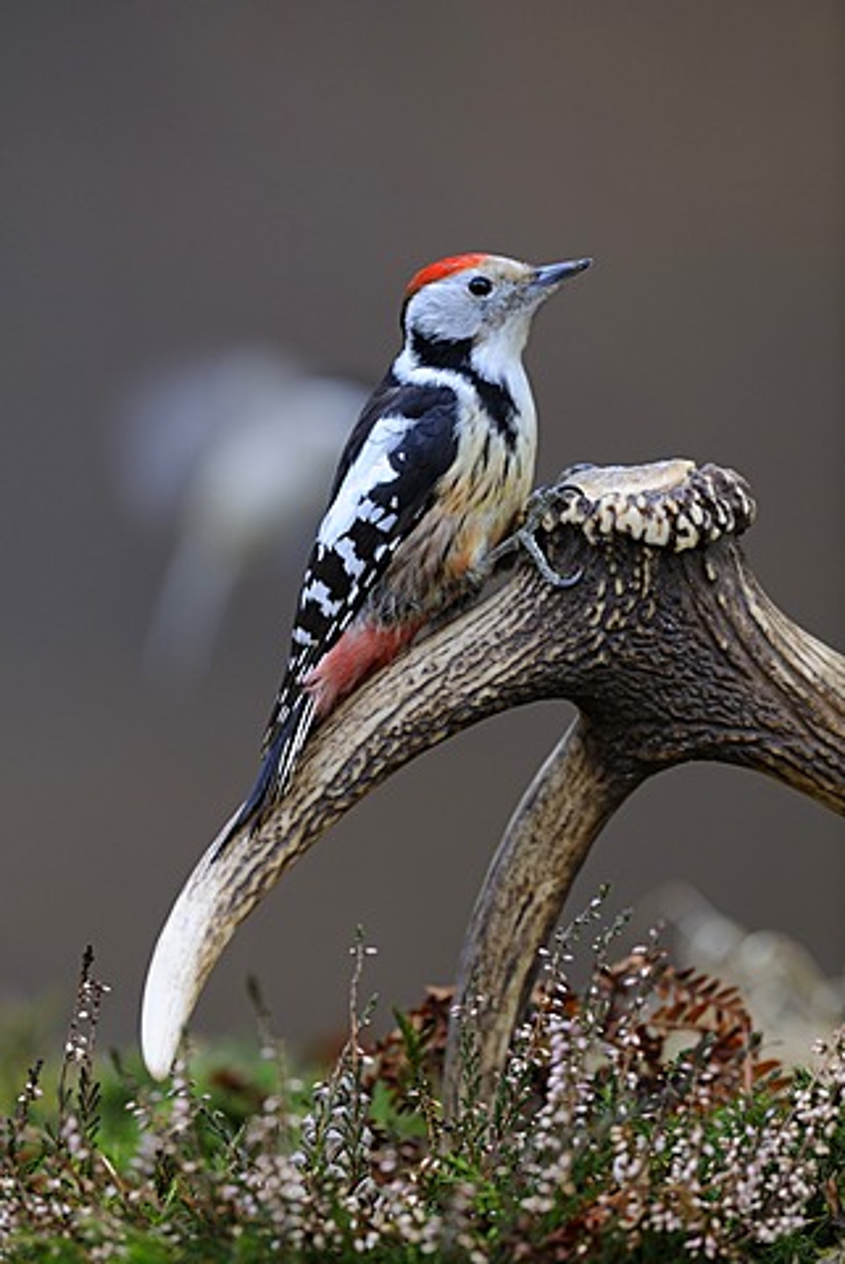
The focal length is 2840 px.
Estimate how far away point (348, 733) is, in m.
0.84
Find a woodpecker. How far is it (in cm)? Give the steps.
Position in the image: (411, 496)
Opposite edges: (222, 843), (522, 264)
Span in the image = √((522 − 222)² + (843 − 264)²) = 652 px
True span ≈ 19.5 cm
Depth = focal length × true span / span in the image = 2840 × 19.5 / 652 = 84.9 cm
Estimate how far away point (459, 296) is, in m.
0.86
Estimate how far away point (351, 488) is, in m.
0.85
